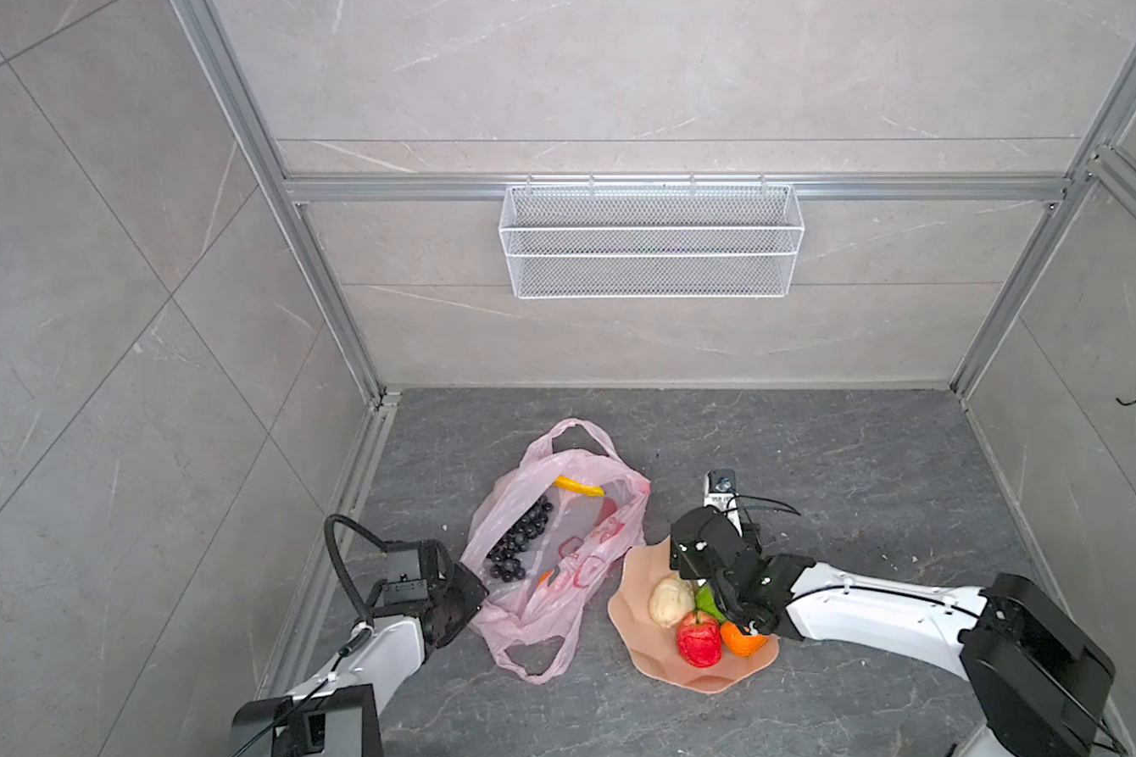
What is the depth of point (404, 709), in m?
0.848
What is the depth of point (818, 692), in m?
0.860
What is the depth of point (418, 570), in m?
0.716
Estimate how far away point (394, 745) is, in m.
0.817
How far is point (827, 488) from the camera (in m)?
1.084
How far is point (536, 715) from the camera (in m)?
0.840
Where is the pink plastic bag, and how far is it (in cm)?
(556, 522), 103.6 cm
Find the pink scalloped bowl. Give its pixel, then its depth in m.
(653, 646), 0.874 m
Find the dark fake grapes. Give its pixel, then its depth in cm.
(506, 558), 96.1 cm
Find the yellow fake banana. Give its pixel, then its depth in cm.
(598, 490), 104.8 cm
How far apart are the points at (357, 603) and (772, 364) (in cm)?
88.5
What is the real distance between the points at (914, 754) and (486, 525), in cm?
66.3
